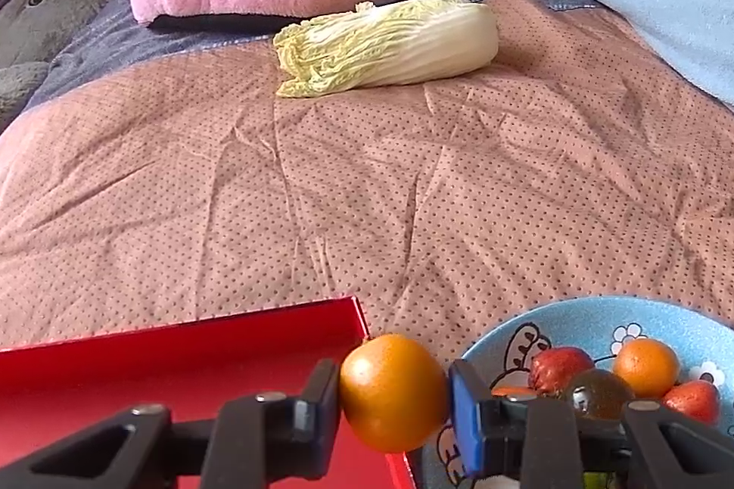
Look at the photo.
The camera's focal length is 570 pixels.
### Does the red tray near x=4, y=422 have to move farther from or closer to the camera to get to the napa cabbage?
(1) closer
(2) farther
(2) farther

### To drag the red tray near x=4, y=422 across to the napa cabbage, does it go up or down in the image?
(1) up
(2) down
(1) up

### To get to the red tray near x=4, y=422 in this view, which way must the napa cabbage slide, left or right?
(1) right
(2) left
(2) left

